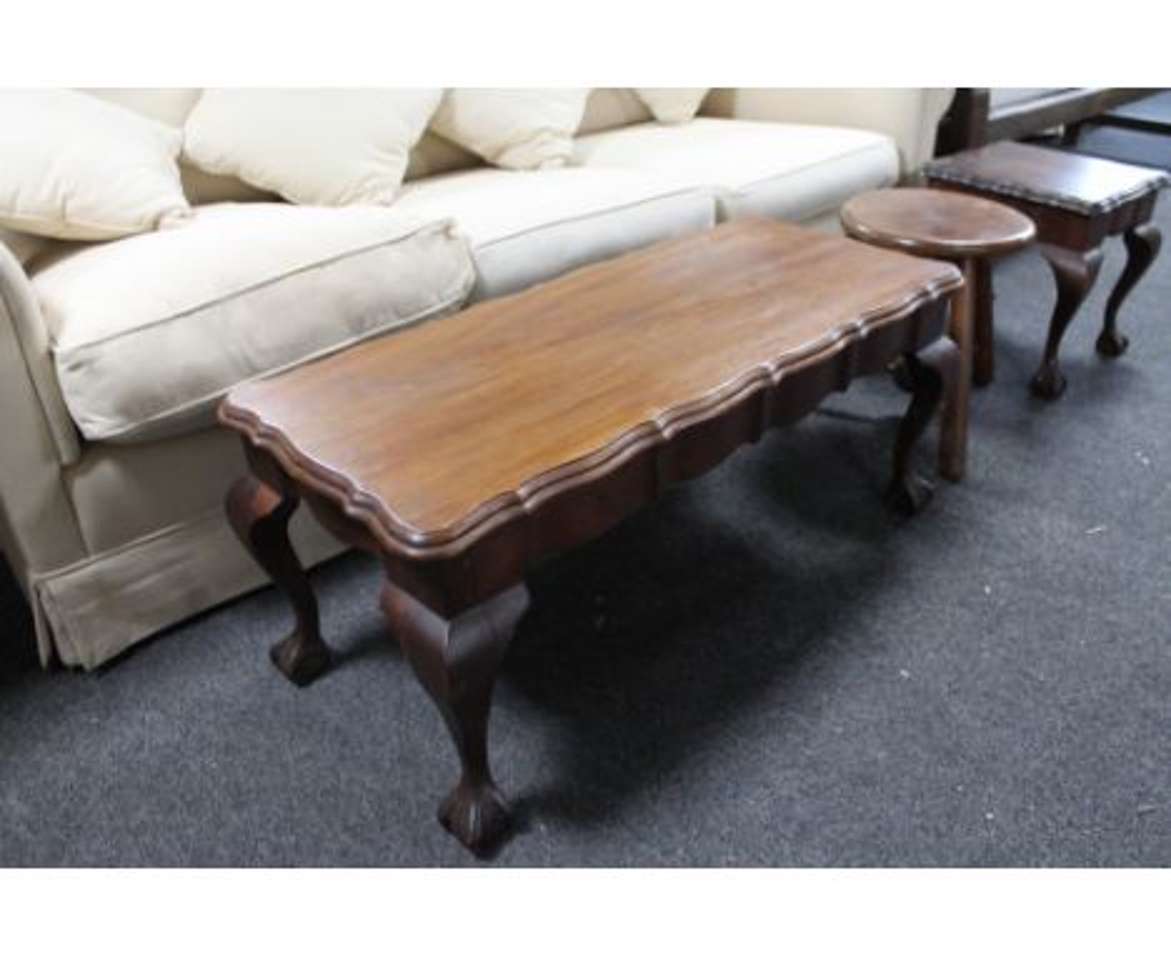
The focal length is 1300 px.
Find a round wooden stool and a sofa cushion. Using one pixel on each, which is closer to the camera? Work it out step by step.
Round wooden stool: at (964, 249), depth ~ 196.8 cm
Sofa cushion: at (233, 304), depth ~ 171.3 cm
Comparison: 171.3 < 196.8
Answer: sofa cushion
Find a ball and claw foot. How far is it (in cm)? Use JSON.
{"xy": [476, 817], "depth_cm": 149.0}
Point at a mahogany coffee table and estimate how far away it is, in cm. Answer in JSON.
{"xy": [561, 434], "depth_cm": 144.1}
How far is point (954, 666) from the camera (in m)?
1.725
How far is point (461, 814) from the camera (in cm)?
149.9
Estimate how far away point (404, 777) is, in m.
1.594
